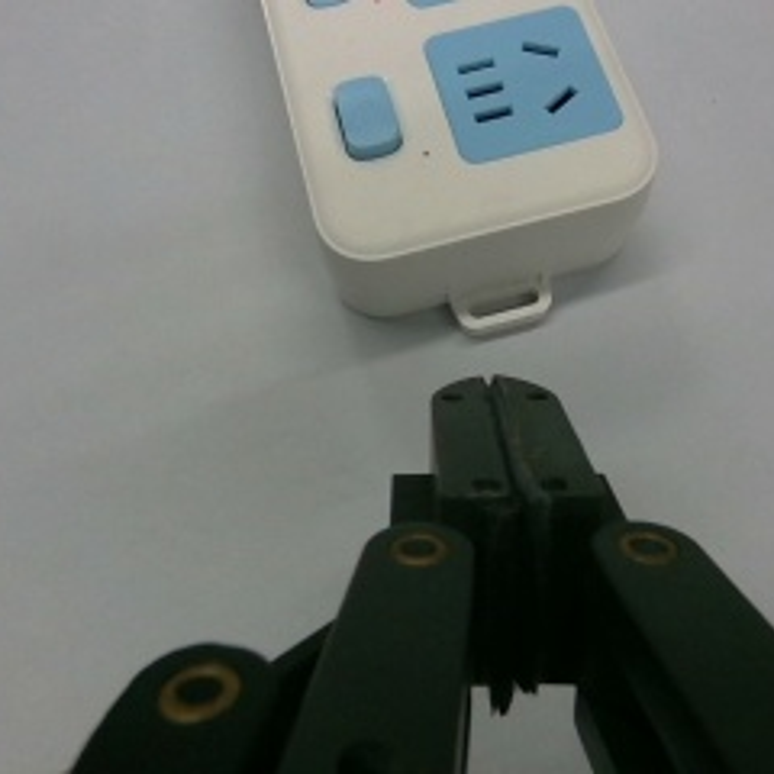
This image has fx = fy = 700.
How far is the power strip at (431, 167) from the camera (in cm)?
14.0
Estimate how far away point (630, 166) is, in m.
0.138
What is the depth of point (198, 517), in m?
0.149
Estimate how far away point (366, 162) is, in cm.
14.1
